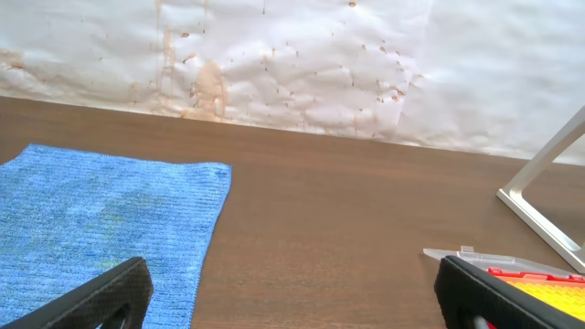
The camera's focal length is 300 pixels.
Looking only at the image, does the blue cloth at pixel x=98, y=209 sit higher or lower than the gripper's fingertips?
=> In the image, the blue cloth at pixel x=98, y=209 appears higher than the gripper's fingertips.
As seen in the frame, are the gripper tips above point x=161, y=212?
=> No.
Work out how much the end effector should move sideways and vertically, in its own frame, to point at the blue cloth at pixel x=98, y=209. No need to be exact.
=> Move the gripper 23 centimeters to the left and 12 centimeters down.
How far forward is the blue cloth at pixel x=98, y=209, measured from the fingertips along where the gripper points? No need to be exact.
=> I'd say 19 centimeters.
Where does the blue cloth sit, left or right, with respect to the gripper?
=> Left, I think.
